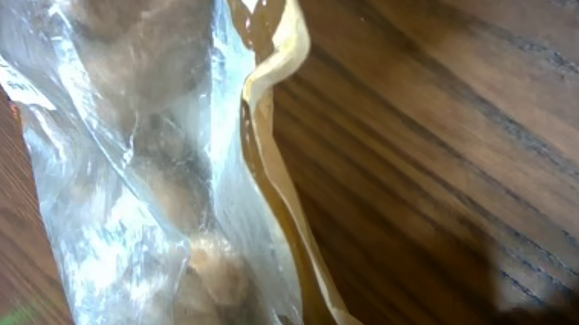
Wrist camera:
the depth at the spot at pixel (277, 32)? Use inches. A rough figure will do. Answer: It's about 3 in away.
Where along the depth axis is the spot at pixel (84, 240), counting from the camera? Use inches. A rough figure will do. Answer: About 4 in from the camera.
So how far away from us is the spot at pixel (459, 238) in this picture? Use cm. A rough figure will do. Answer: The depth is 9 cm.
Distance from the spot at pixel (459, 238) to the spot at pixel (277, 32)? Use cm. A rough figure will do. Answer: Approximately 5 cm.
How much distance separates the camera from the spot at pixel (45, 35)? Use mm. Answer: That's 100 mm.
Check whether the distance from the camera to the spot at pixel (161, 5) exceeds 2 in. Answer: Yes
